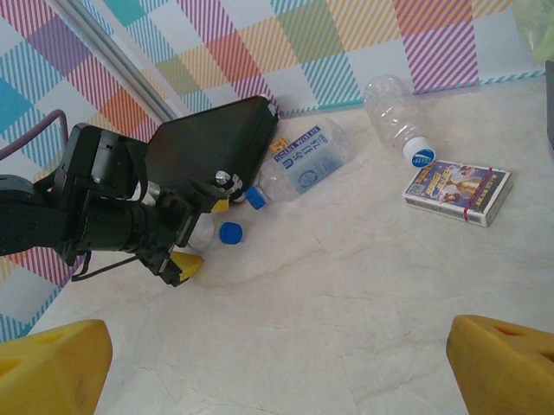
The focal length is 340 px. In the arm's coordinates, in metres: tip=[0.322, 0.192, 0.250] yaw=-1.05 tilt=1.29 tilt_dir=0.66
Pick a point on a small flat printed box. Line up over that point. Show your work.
Small flat printed box: pixel (457, 191)
Going straight down, the gripper lands: below the image
Error right in the image ≈ 0.102 m
Error up in the image ≈ 0.219 m
Image right, in the arm's axes = (cos(yaw), sin(yaw)) = (cos(-1.05), sin(-1.05)) = (0.498, -0.867)
Image up, in the arm's axes = (-sin(yaw), cos(yaw)) = (0.867, 0.498)
Move = error right * image right + error up * image up = 0.102 * (0.498, -0.867) + 0.219 * (0.867, 0.498) = (0.241, 0.021) m
New position = tip + move = (0.322, 0.192) + (0.241, 0.021) = (0.563, 0.213) m
Length of the move = sqrt(0.241^2 + 0.021^2) = 0.242 m
Lined up to begin with (within 0.02 m)? 0.242 >= 0.02, so no
